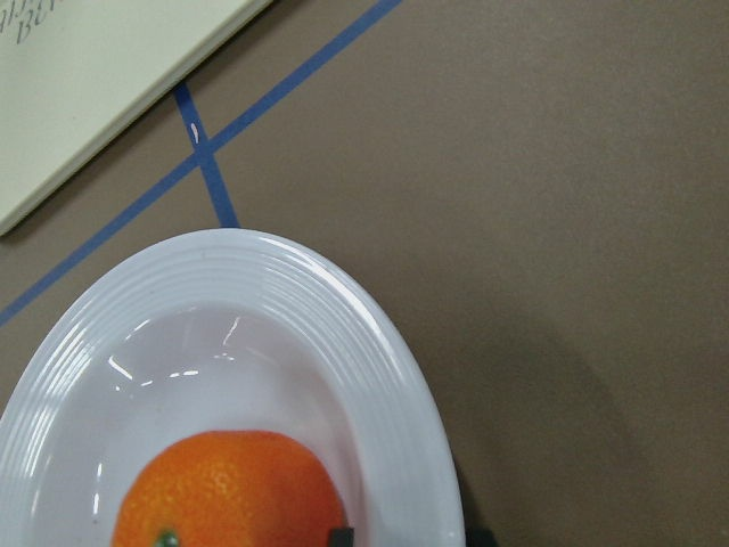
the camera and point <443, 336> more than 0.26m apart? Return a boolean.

false

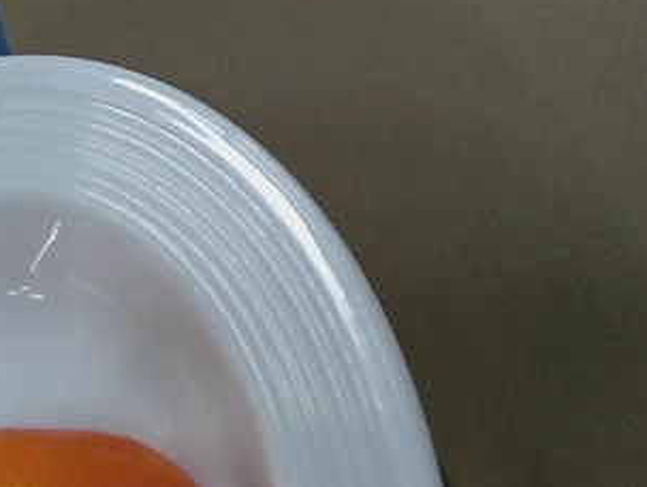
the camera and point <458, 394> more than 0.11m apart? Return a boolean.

true

